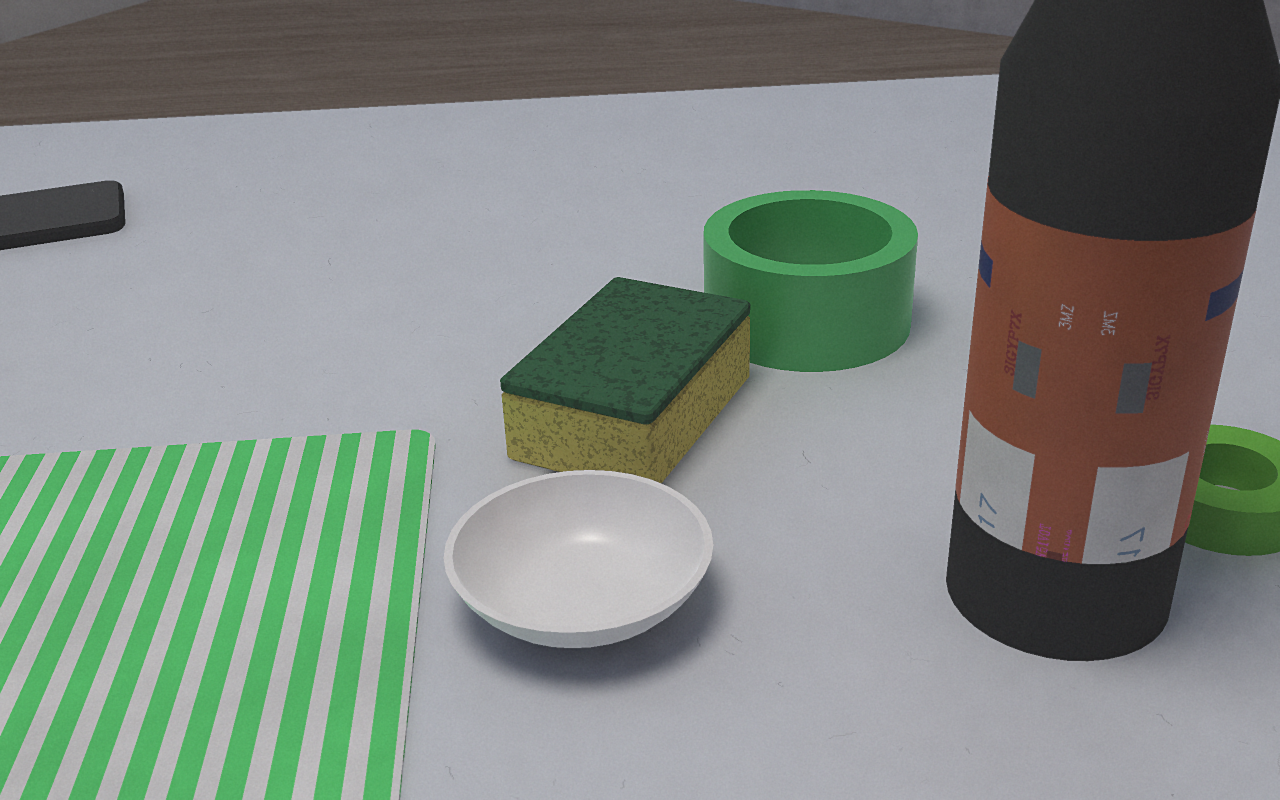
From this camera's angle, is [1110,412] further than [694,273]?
No

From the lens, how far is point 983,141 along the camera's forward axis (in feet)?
2.841

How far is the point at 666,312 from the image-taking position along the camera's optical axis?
0.588m

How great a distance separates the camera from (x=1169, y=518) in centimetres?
42.5

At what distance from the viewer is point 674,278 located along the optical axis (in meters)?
0.707

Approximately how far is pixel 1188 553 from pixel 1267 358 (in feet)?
0.542

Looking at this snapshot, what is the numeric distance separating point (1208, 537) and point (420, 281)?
0.405 metres

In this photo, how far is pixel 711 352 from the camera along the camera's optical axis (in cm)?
56.2

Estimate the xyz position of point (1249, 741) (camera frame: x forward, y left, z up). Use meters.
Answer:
(0.414, -0.185, -0.104)

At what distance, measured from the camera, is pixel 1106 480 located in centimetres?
41.1

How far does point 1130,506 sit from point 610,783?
0.179 meters

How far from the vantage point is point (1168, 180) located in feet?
1.188

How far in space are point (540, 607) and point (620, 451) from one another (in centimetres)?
8.2

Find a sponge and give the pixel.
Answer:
(627,380)

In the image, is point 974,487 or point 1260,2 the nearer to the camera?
point 1260,2

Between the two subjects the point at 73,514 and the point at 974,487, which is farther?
the point at 73,514

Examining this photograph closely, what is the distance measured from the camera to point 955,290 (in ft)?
2.247

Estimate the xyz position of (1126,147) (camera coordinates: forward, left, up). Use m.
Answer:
(0.360, -0.128, 0.067)
